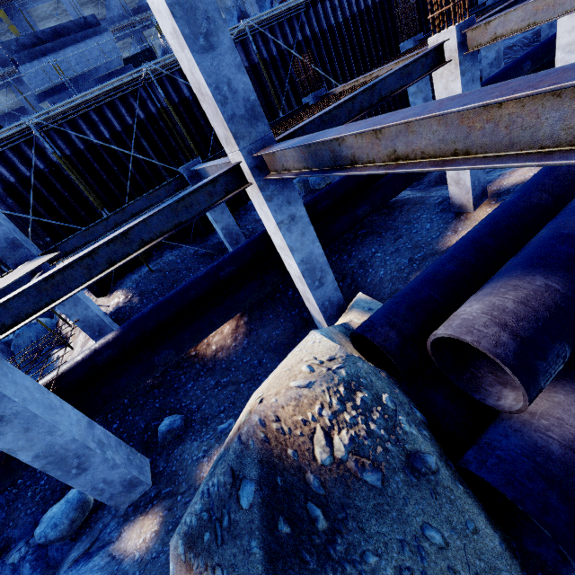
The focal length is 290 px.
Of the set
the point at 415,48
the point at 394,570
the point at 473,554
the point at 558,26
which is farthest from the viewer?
the point at 415,48

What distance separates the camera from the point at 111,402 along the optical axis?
6.43 meters

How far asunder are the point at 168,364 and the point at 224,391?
169 cm

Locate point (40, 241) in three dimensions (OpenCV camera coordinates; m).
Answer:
(-9.44, -1.77, 11.00)

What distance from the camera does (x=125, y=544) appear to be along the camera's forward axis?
4.95 meters

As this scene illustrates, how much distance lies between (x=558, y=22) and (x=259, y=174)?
995 cm

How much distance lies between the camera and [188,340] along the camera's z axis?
270 inches

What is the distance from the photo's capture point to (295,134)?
4840mm

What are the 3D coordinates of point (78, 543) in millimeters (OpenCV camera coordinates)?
(-4030, 4932, 5547)

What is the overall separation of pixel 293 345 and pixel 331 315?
233 cm

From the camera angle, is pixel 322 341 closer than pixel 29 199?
Yes

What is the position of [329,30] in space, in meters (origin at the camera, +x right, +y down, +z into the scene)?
(1.99, -12.25, 13.73)

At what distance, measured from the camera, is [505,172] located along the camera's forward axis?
323 inches

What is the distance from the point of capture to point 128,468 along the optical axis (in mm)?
4953

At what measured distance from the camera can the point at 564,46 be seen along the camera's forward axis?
7.89 m

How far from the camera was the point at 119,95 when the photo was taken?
34.6 feet

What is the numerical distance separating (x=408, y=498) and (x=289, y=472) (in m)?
1.09

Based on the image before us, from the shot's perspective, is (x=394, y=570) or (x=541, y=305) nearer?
(x=394, y=570)

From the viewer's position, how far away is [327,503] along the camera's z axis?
212 centimetres

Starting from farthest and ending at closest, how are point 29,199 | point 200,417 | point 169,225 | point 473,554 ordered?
1. point 29,199
2. point 200,417
3. point 169,225
4. point 473,554

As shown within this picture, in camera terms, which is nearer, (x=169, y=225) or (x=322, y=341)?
(x=322, y=341)

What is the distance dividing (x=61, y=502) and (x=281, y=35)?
17664 millimetres

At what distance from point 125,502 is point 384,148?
6694 millimetres
